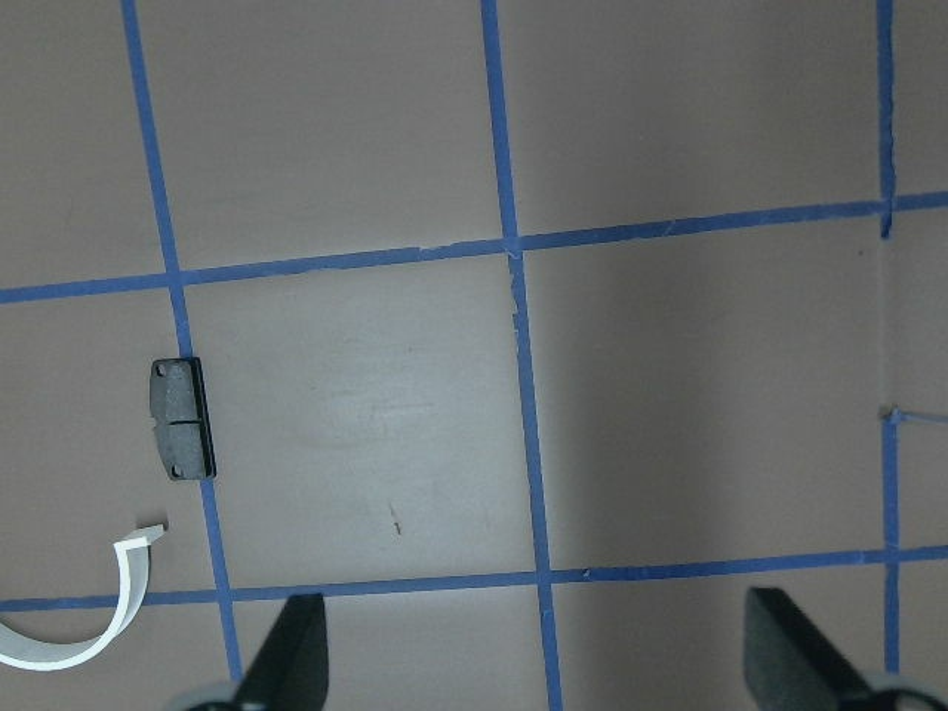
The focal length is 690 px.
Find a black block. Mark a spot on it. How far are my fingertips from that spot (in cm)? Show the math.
Where the fingertips would meet: pixel (531, 604), depth ≈ 16.0 cm
Black block: pixel (182, 419), depth ≈ 49.0 cm
Ahead = object depth - fingertip depth = 49.0 - 16.0 = 33.0 cm
Right of the fingertips ≈ -22.3 cm
Down from the fingertips ≈ -1.3 cm
Total distance = sqrt(ahead^2 + right^2 + down^2) = sqrt(33.0^2 + (-22.3)^2 + (-1.3)^2) = 39.8 cm
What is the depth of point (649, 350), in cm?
46.5
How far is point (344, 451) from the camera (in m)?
0.493
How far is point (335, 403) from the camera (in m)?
0.488
